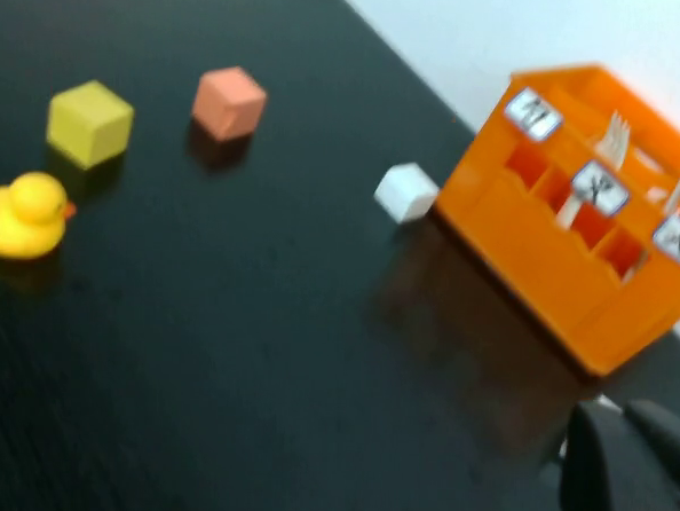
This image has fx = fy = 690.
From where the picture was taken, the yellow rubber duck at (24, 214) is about 0.38 m away.
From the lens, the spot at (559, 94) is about 0.55 m away.
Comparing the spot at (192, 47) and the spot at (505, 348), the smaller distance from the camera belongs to the spot at (505, 348).
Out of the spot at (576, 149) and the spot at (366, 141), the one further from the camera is the spot at (366, 141).
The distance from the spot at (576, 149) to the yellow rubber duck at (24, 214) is 0.35 m.
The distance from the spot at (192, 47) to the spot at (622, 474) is 0.56 m.
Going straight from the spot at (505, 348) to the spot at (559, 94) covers 0.20 m.
